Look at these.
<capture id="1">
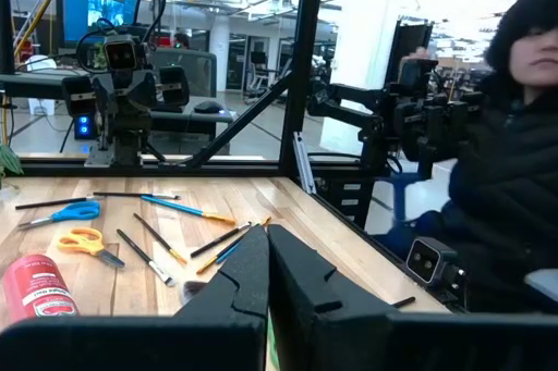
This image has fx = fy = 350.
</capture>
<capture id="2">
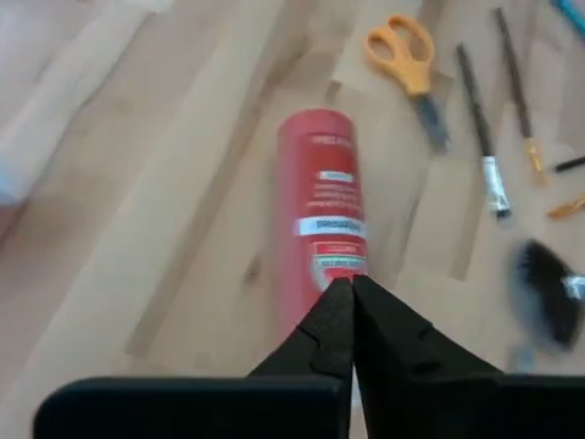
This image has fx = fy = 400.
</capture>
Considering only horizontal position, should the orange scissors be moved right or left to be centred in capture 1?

Right

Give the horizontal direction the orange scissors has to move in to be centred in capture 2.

Left

